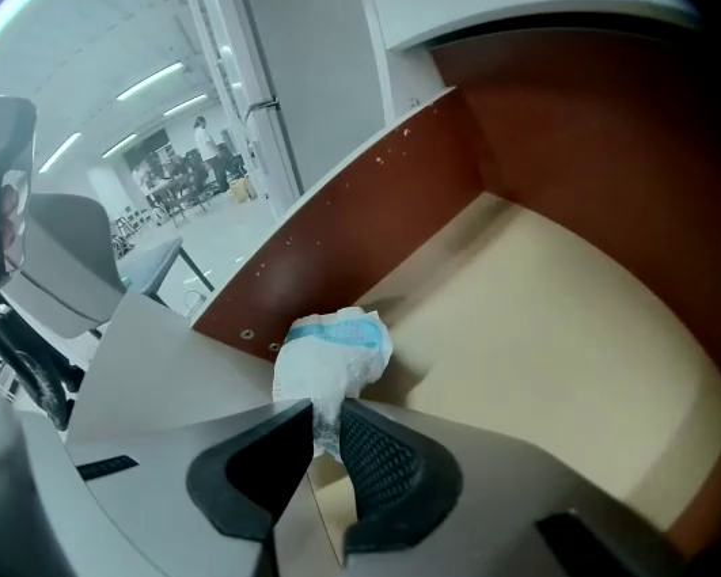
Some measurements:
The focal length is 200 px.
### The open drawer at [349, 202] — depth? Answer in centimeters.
~12.6 cm

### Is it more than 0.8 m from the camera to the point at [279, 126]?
no

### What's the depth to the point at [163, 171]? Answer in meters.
~2.733 m

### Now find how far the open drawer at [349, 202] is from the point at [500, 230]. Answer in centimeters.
~11.7 cm

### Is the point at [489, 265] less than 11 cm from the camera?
no

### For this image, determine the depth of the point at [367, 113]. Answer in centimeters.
~41.2 cm

